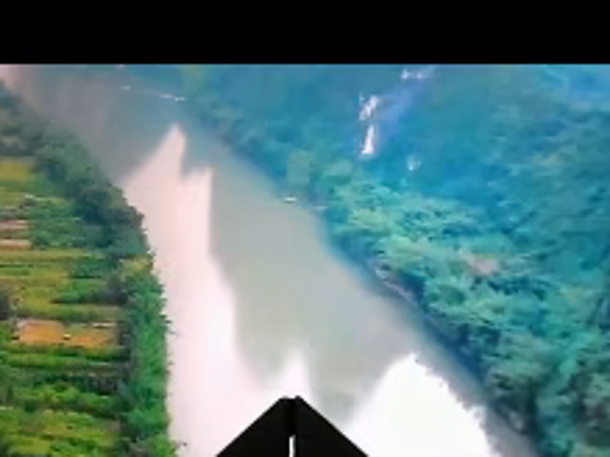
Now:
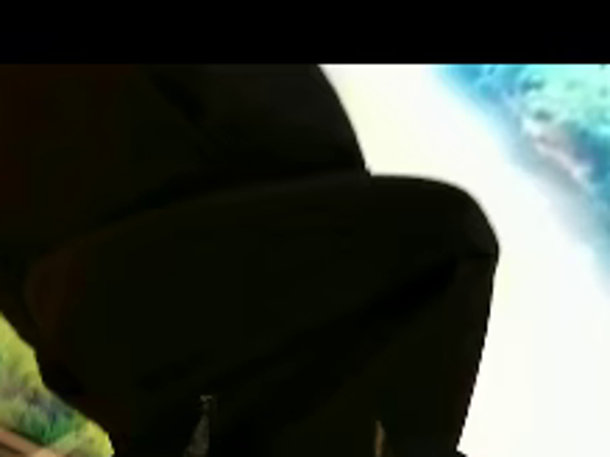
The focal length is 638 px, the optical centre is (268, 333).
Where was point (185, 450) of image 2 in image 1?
on the gripper
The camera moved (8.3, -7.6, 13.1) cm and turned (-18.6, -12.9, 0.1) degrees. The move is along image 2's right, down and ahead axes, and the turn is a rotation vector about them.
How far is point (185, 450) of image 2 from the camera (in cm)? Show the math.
Match in image 1: it moves with the camera, so can't triangulate
Estimated depth ≈ 13.6 cm
